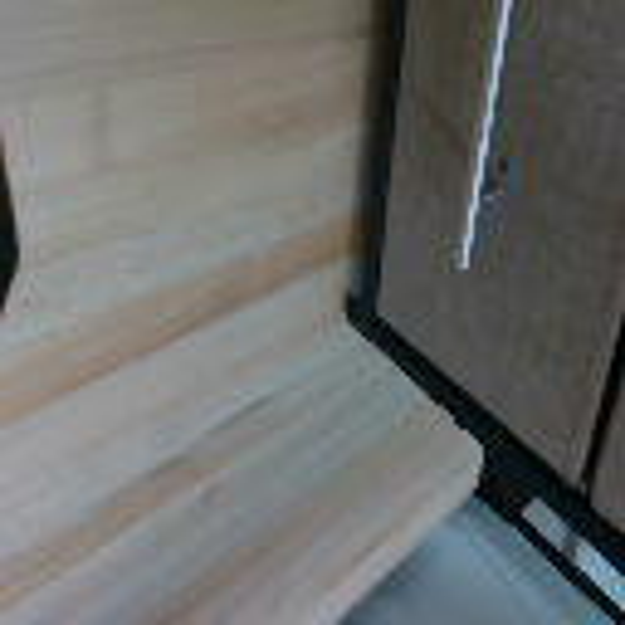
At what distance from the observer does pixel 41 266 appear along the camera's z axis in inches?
14.29

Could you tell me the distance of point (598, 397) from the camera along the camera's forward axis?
407 millimetres

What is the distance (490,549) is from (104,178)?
685 millimetres

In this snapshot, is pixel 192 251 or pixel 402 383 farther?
pixel 402 383

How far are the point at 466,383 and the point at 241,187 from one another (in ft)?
0.70

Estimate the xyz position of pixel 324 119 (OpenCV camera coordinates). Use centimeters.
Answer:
(0.9, -11.3, 47.5)

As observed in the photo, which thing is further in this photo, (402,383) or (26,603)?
(402,383)

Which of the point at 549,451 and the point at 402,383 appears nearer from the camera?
the point at 549,451

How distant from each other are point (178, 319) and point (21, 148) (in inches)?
5.43

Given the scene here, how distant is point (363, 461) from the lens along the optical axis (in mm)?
648

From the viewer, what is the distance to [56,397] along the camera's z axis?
392mm

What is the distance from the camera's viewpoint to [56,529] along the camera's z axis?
16.54 inches

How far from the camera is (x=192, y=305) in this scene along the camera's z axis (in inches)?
17.37

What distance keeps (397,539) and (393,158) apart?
0.40m

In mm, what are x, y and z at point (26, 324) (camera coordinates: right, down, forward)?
(-173, 6, 367)

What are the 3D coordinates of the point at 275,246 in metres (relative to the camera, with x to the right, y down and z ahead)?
(-0.030, -0.038, 0.478)

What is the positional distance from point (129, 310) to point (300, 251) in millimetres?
149

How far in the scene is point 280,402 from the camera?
1.750 feet

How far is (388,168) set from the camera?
501 millimetres

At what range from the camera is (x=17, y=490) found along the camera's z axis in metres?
0.39

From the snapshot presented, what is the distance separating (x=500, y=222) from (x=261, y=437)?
0.793 feet
